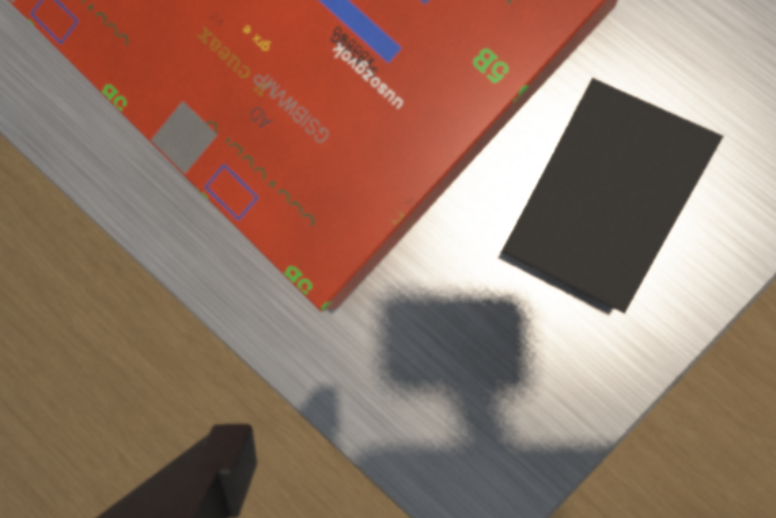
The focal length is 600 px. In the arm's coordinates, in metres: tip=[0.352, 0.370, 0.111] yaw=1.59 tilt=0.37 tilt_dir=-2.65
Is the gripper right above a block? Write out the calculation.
Block: at (610, 193)
Going straight down, the gripper lands at: (524, 360)
Error right in the picture ≈ 0.027 m
Error up in the picture ≈ 0.053 m
Picture right, in the arm's axes = (cos(yaw), sin(yaw)) = (cos(1.59), sin(1.59)) = (-0.019, 1.000)
Picture up, in the arm's axes = (-sin(yaw), cos(yaw)) = (-1.000, -0.019)
Move = error right · picture right + error up · picture up = 0.027 · (-0.019, 1.000) + 0.053 · (-1.000, -0.019) = (-0.054, 0.026) m
Target = tip + move = (0.352, 0.370) + (-0.054, 0.026) = (0.298, 0.396) m
Distance to move = √((-0.054)² + 0.026²) = 0.060 m
Lined up (within 0.02 m)? 0.060 ≥ 0.02, so no
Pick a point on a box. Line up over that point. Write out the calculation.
Box: at (318, 74)
Going straight down, the gripper lands at: (524, 360)
Error right in the picture ≈ -0.062 m
Error up in the picture ≈ 0.097 m
Picture right, in the arm's axes = (cos(yaw), sin(yaw)) = (cos(1.59), sin(1.59)) = (-0.019, 1.000)
Picture up, in the arm's axes = (-sin(yaw), cos(yaw)) = (-1.000, -0.019)
Move = error right · picture right + error up · picture up = -0.062 · (-0.019, 1.000) + 0.097 · (-1.000, -0.019) = (-0.096, -0.064) m
Target = tip + move = (0.352, 0.370) + (-0.096, -0.064) = (0.256, 0.306) m
Distance to move = √((-0.096)² + (-0.064)²) = 0.115 m
Lined up before moving (within 0.02 m)? 0.115 ≥ 0.02, so no
